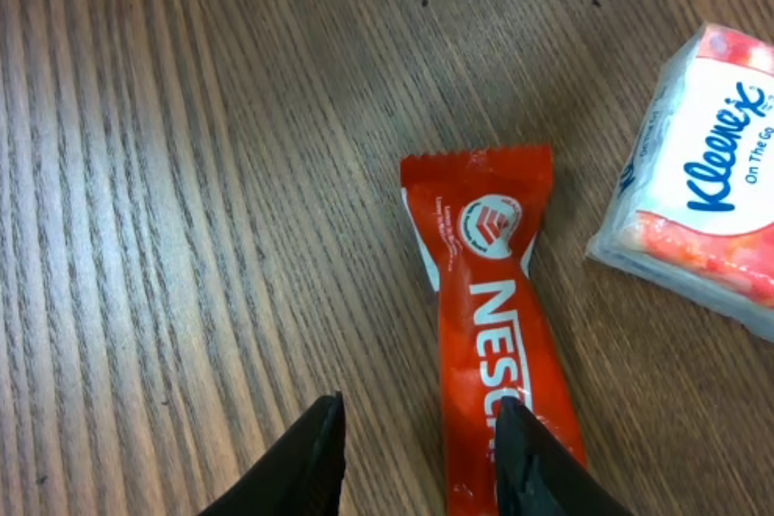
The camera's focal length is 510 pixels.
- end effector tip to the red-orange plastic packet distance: 5.1 centimeters
